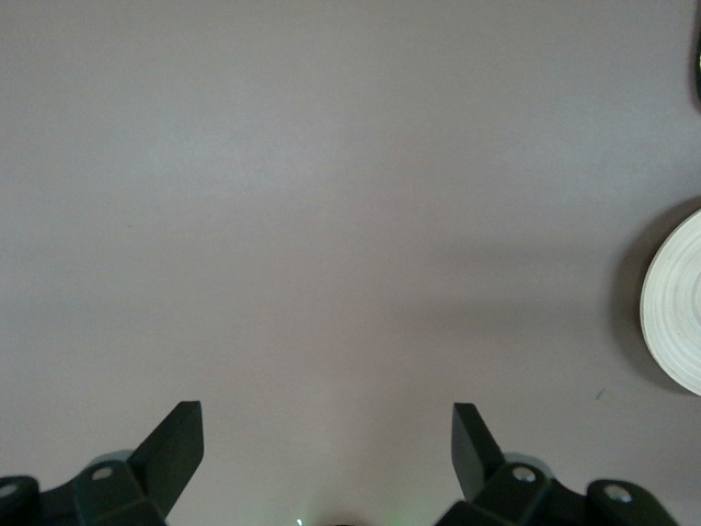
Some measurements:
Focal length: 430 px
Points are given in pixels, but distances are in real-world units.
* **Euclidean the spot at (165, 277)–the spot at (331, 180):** 29 cm
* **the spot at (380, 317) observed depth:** 63 cm
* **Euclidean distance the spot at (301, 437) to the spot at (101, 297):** 38 cm
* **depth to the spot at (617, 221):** 60 cm
